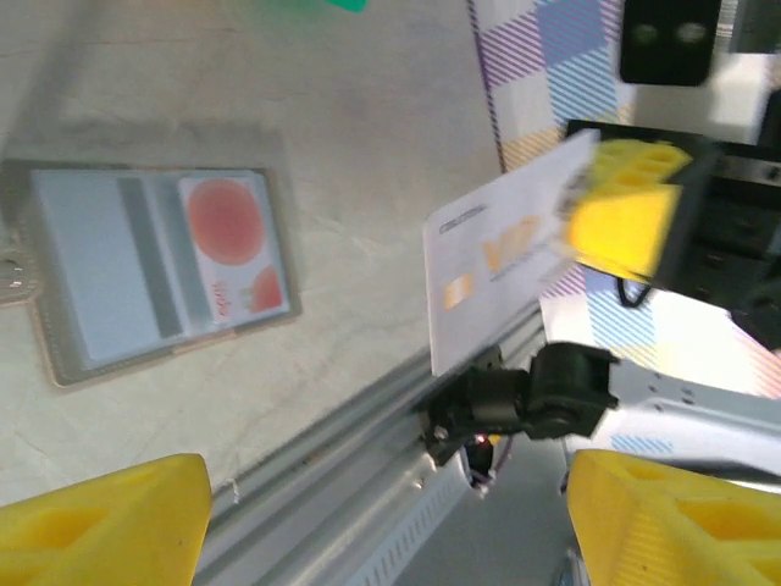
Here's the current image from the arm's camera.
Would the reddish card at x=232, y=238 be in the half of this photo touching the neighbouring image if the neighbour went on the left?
yes
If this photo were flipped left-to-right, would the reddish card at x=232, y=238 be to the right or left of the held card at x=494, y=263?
right
